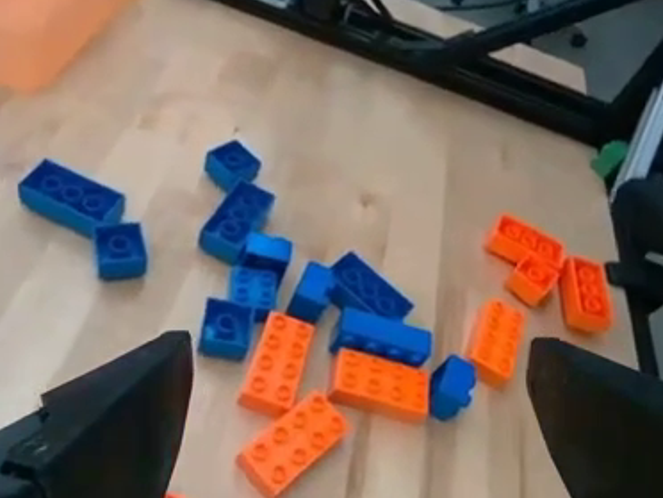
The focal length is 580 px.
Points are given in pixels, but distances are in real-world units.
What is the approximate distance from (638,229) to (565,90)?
1.300 ft

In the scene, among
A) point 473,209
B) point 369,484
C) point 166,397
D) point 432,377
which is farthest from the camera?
point 473,209

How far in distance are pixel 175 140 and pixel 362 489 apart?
313mm

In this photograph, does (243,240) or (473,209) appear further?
(473,209)

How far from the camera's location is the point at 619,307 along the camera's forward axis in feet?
1.73

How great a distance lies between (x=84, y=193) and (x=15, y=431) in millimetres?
364

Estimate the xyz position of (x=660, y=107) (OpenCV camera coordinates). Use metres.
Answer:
(0.340, -0.146, 0.614)

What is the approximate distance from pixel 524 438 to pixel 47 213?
0.37 metres

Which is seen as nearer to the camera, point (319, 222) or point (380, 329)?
point (380, 329)

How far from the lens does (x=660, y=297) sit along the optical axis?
21.31 inches

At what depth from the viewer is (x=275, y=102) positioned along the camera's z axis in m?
0.56

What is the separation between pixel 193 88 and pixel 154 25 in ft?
0.33

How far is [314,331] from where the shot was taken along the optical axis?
16.08 inches

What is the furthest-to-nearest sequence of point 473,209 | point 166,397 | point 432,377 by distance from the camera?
point 473,209
point 432,377
point 166,397

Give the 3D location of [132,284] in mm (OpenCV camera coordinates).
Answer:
(-136, 24, 387)

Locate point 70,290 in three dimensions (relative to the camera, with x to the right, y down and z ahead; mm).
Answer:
(-171, 27, 369)

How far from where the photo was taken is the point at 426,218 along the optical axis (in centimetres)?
52.2

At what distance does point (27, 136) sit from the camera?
0.44 m

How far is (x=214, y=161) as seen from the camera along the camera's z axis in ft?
1.50

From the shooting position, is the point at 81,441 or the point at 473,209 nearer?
the point at 81,441

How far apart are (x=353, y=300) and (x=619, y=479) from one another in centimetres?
33.3

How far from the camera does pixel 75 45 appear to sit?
506 mm

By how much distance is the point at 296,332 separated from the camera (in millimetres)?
380
